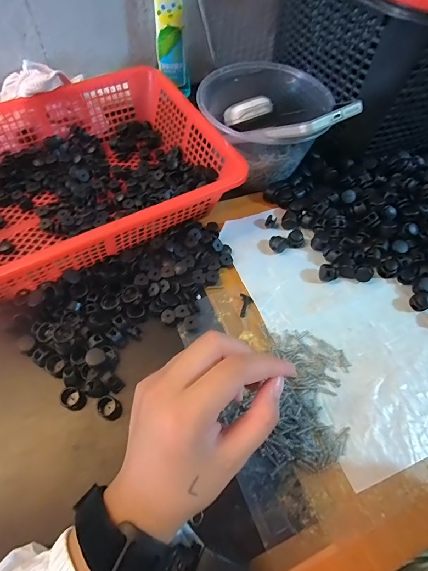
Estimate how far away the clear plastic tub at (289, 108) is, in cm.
40.0
